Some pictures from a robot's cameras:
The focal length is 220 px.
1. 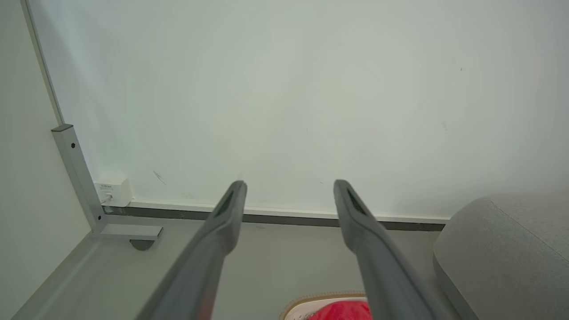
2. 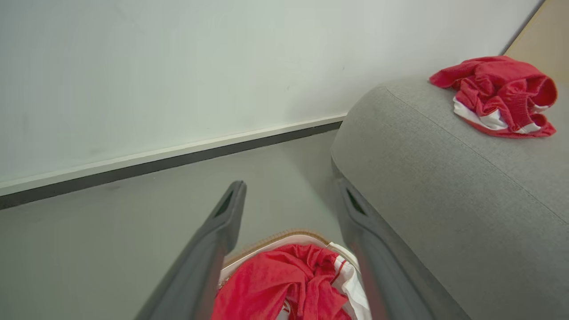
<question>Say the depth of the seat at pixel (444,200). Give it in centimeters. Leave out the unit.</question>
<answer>37.2</answer>
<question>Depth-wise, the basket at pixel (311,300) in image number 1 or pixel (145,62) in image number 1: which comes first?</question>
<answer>basket at pixel (311,300) in image number 1</answer>
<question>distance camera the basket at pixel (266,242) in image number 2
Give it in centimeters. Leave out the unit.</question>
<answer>36.4</answer>
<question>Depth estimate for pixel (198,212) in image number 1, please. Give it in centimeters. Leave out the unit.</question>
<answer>78.2</answer>
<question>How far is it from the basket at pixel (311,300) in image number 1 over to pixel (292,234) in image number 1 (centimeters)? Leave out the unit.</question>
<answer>35.0</answer>
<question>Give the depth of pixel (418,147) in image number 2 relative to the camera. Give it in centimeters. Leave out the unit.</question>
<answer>39.7</answer>
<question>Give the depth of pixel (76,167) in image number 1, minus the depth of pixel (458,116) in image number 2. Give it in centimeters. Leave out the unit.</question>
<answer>13.2</answer>
